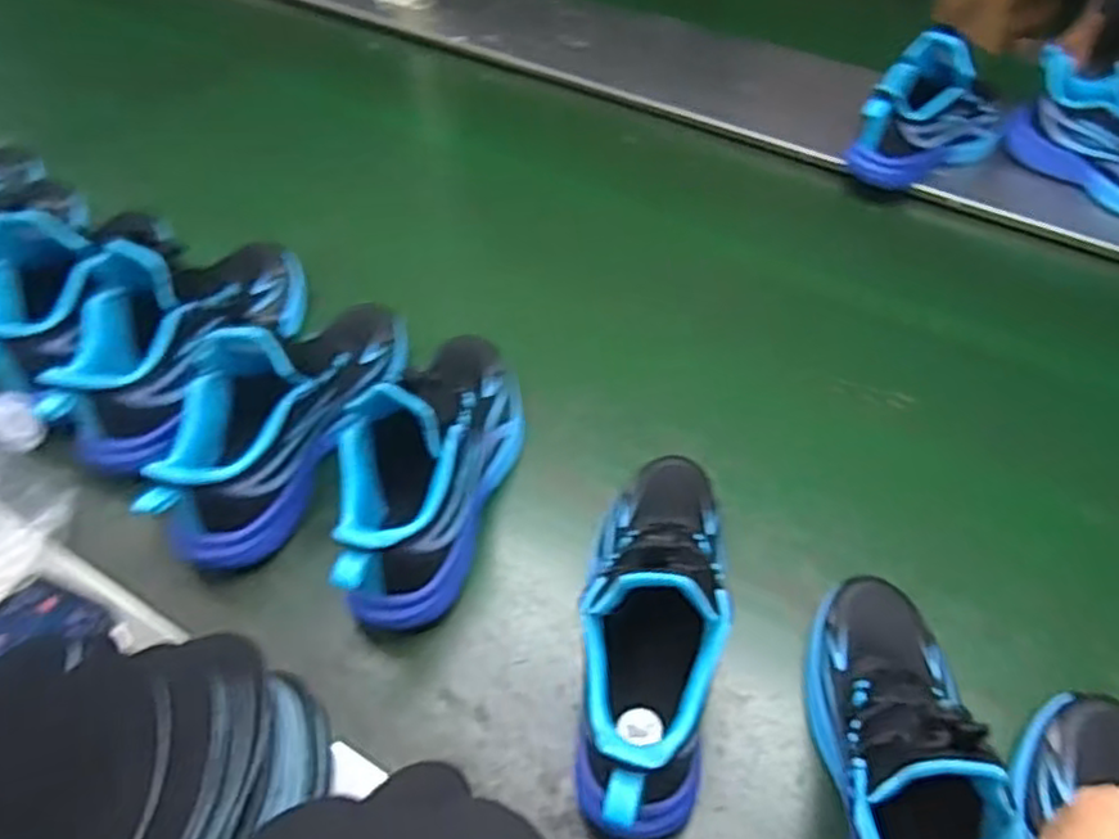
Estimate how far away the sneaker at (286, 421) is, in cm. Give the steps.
Edges: (369, 303), (194, 568)
Physical size across the line of sight ≈ 25.3 cm
Size in the image = √((369 − 194)² + (568 − 303)²) = 318 px
Focal length ≈ 820 px
Distance from the camera = focal length × physical size ÷ size in the image = 820 × 25.3 ÷ 318 = 65.2 cm
